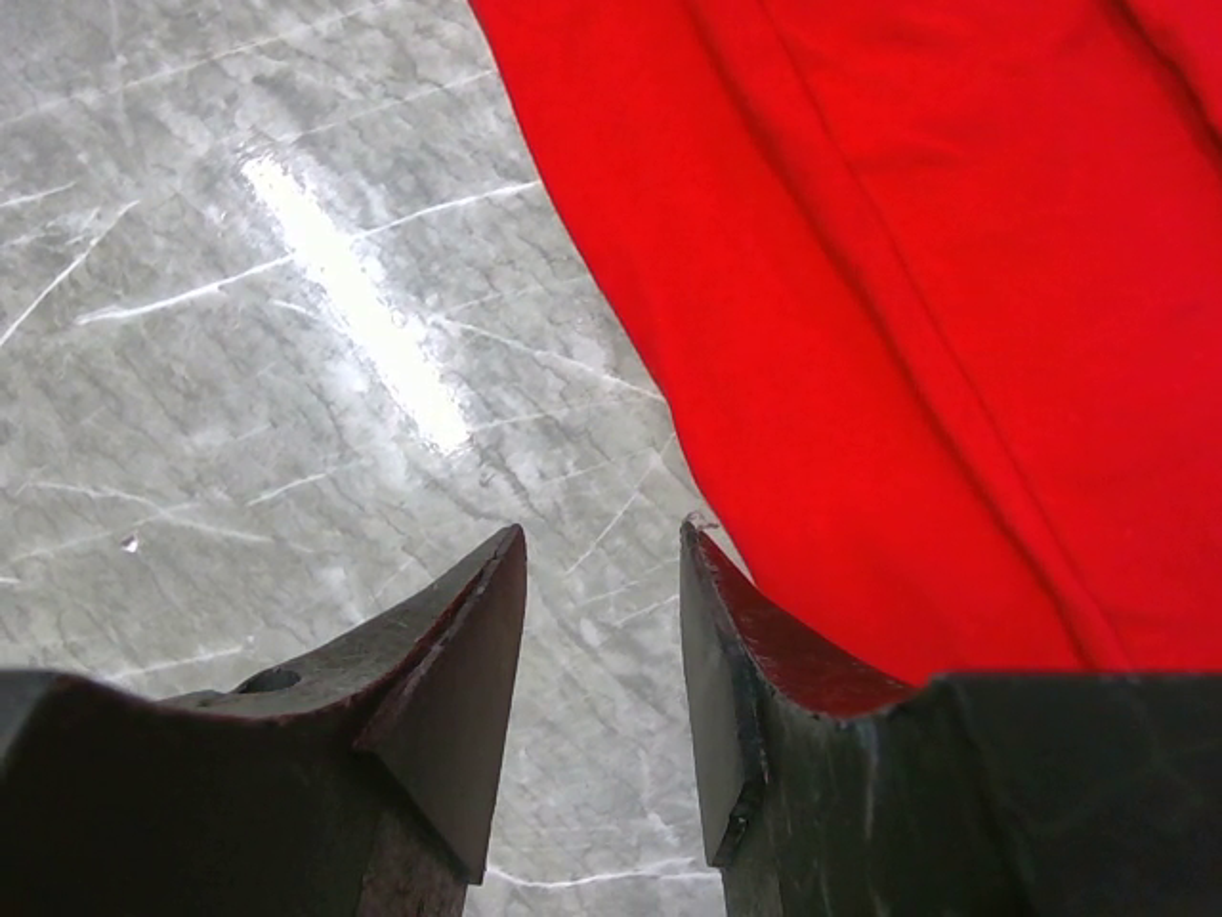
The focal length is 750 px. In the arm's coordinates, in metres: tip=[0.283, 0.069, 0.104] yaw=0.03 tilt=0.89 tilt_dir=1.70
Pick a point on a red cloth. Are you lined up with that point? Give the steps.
Red cloth: at (902, 239)
Going straight down, the gripper lands at: (649, 512)
Gap right in the picture ≈ 0.078 m
Gap up in the picture ≈ 0.085 m
Picture right, in the arm's axes = (cos(yaw), sin(yaw)) = (cos(0.03), sin(0.03)) = (1.000, 0.030)
Picture up, in the arm's axes = (-sin(yaw), cos(yaw)) = (-0.030, 1.000)
Move = gap right × picture right + gap up × picture up = 0.078 × (1.000, 0.030) + 0.085 × (-0.030, 1.000) = (0.075, 0.087) m
Target = tip + move = (0.283, 0.069) + (0.075, 0.087) = (0.358, 0.156) m
Distance to move = √(0.075² + 0.087²) = 0.115 m
Lined up (within 0.02 m)? 0.115 ≥ 0.02, so no
